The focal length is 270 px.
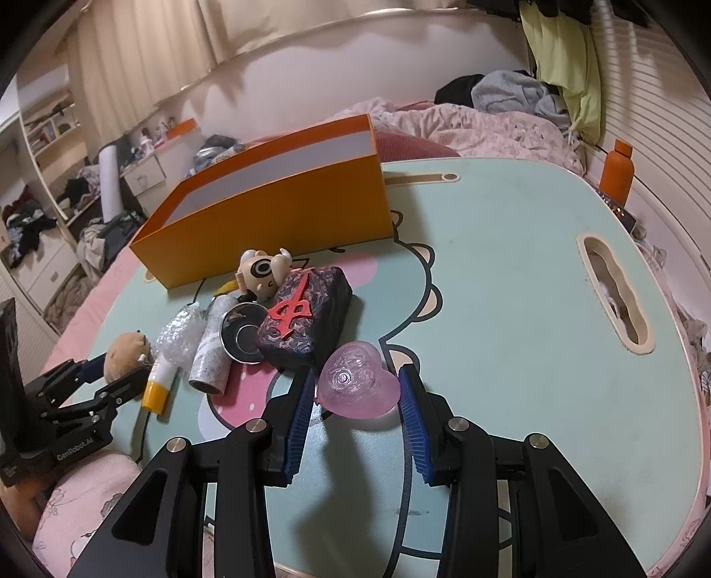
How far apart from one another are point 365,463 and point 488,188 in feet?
0.778

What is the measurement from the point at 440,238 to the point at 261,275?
4.93 inches

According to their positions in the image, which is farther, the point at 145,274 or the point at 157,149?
the point at 157,149

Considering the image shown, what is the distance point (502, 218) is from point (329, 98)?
51.31 inches

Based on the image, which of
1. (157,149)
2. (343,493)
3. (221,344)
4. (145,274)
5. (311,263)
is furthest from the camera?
(157,149)

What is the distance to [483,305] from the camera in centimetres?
14.4

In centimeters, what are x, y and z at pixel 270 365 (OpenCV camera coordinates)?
(-5.0, 3.7, 15.3)

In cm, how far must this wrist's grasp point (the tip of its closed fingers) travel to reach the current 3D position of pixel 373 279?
7.1

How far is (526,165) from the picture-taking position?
0.230 meters

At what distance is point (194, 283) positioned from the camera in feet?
0.755

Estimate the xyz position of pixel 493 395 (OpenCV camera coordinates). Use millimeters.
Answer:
(64, 43, 112)

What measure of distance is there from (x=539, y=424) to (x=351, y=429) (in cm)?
8.9

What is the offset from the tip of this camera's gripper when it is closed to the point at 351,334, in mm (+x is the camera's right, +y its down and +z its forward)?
(-3, -19, 25)

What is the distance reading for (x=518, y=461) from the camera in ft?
0.192

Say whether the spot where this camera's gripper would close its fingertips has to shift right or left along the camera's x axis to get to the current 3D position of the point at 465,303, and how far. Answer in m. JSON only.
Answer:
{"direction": "right", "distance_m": 0.061}

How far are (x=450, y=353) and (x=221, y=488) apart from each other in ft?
0.384

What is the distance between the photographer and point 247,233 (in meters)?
0.190

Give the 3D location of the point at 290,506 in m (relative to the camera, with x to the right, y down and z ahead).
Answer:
(-0.031, 0.095, 0.100)

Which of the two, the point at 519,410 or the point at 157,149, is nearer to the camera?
the point at 519,410

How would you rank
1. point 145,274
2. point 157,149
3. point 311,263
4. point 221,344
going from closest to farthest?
point 221,344 < point 311,263 < point 145,274 < point 157,149

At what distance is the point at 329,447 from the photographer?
0.116 meters

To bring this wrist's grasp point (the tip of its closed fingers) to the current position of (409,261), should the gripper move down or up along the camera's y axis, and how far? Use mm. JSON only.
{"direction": "up", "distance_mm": 64}

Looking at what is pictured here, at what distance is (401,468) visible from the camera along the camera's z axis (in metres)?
0.103

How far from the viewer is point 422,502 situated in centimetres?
9.0

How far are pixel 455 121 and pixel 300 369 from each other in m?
0.900

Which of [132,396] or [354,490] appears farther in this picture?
[132,396]

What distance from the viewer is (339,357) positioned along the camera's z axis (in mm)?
127
